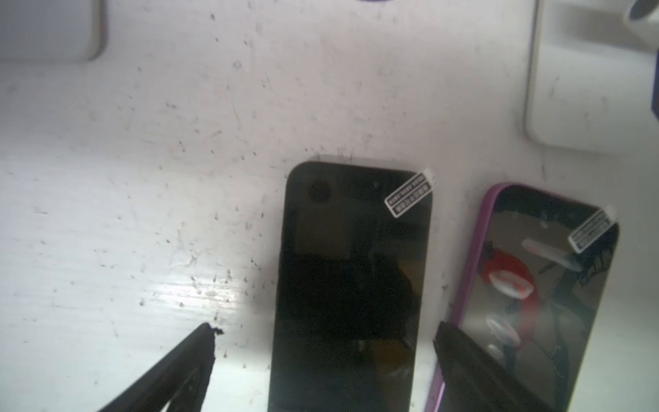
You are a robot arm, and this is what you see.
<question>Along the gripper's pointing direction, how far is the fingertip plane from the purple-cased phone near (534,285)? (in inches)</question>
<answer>About 1.0 inches</answer>
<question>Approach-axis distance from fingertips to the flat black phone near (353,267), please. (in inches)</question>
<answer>About 1.1 inches</answer>
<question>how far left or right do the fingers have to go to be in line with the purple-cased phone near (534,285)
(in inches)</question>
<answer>Right: 4.2 inches</answer>
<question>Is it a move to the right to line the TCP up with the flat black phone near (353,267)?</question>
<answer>Yes</answer>
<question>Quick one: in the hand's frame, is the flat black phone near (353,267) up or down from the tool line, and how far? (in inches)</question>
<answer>Up: 0.3 inches</answer>
